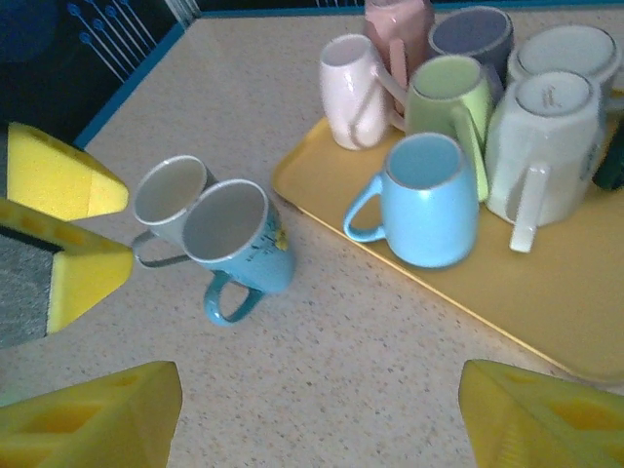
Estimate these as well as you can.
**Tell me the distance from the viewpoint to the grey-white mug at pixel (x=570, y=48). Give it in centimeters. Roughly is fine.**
32 centimeters.

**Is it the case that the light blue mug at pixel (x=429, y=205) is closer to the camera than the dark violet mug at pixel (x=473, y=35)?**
Yes.

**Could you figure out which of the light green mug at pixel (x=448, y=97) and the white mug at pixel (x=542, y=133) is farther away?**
The light green mug.

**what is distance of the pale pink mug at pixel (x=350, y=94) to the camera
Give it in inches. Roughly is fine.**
15 inches.

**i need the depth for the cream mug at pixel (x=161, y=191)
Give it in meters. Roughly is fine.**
0.39 meters.

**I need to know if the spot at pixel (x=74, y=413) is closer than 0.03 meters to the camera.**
No.

